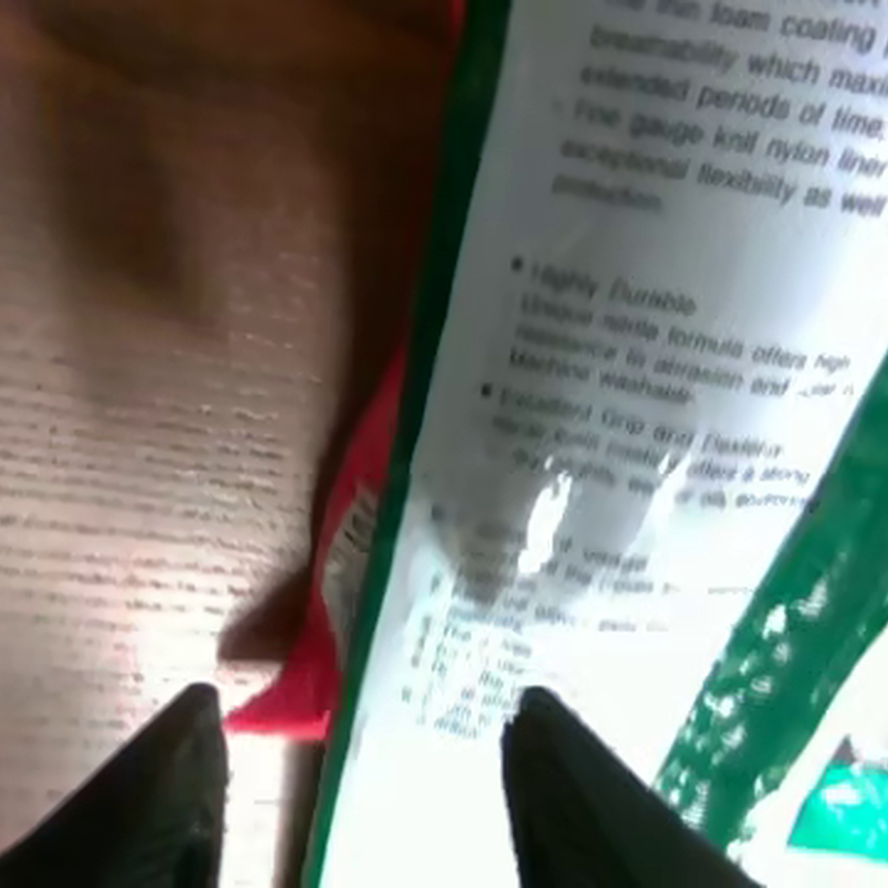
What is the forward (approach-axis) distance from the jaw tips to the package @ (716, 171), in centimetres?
The package @ (716, 171): 2.6 centimetres.
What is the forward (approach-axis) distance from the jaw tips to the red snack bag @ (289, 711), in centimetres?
The red snack bag @ (289, 711): 4.5 centimetres.
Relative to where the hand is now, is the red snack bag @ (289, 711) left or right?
Left, no doubt.
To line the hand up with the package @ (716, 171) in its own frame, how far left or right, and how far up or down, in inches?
The sideways and vertical offset from the gripper's axis to the package @ (716, 171) is 1.7 inches right and 2.4 inches up.
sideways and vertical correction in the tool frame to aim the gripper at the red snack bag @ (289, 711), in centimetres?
It's 1.2 centimetres left and 4.1 centimetres down in the gripper's frame.
